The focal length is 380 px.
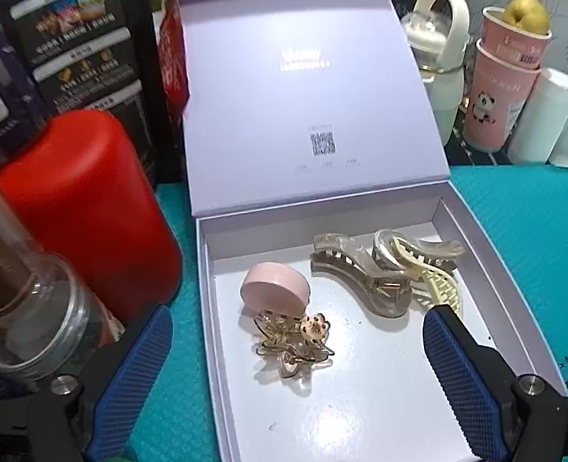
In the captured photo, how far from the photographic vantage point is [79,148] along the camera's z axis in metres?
0.207

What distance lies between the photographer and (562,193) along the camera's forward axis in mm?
375

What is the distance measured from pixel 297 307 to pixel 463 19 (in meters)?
0.305

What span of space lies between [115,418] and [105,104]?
278 millimetres

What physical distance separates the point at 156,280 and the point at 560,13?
0.788 meters

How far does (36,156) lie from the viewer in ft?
0.668

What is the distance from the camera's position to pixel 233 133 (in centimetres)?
30.5

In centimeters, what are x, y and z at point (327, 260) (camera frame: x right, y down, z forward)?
(3.7, 2.5, 32.4)

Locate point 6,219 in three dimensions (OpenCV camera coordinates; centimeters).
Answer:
(-14.1, -0.3, 15.6)

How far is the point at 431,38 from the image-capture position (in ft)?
1.085

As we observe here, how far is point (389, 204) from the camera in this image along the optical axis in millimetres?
325

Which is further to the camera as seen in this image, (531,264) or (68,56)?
(531,264)

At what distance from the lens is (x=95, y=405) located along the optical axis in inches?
2.72

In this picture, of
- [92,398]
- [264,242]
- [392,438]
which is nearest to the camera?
[92,398]

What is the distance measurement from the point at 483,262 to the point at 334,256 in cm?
12.9

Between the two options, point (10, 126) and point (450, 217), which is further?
point (450, 217)

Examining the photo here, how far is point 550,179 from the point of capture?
1.272 ft
